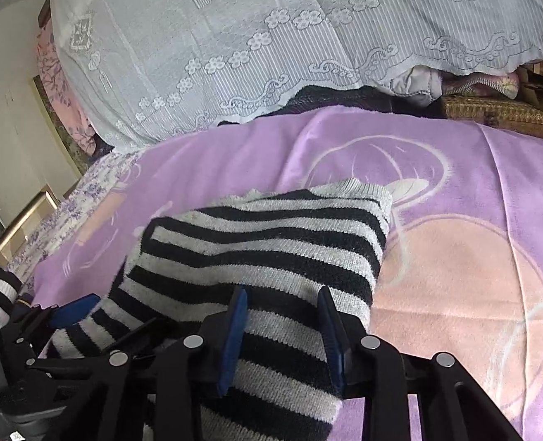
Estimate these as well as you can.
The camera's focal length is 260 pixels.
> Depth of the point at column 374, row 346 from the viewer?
0.071 m
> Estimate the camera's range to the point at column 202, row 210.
0.230 m
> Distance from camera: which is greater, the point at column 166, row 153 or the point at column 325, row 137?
the point at column 166, row 153
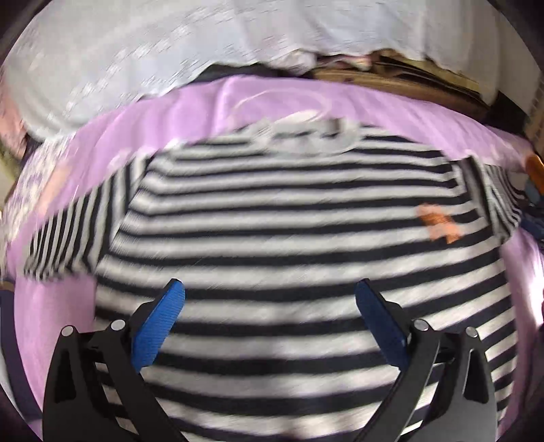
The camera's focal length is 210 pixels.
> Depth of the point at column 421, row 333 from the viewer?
0.057 m
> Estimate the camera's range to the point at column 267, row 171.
0.221 m
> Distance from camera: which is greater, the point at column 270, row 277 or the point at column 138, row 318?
the point at column 270, row 277
